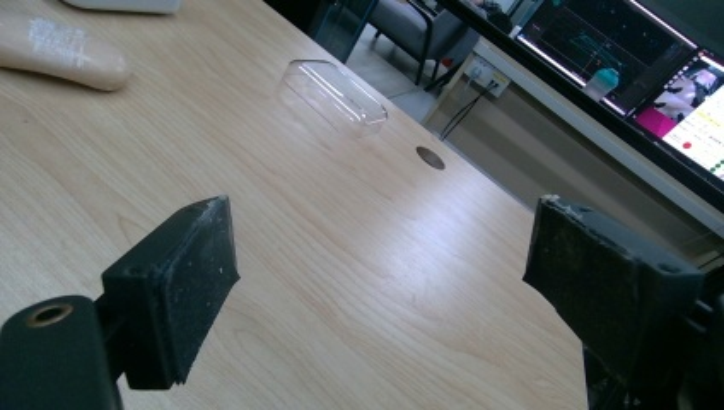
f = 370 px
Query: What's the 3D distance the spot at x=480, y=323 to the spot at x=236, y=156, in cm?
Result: 24.8 centimeters
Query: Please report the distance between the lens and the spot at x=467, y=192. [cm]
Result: 48.3 centimeters
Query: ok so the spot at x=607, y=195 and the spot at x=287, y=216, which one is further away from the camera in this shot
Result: The spot at x=607, y=195
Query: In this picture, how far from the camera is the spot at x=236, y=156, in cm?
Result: 31.0 centimeters
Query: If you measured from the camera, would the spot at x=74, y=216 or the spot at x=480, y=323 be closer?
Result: The spot at x=74, y=216
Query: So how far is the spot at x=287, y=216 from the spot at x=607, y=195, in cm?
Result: 135.1 centimeters
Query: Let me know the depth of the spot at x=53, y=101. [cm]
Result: 25.6 centimeters
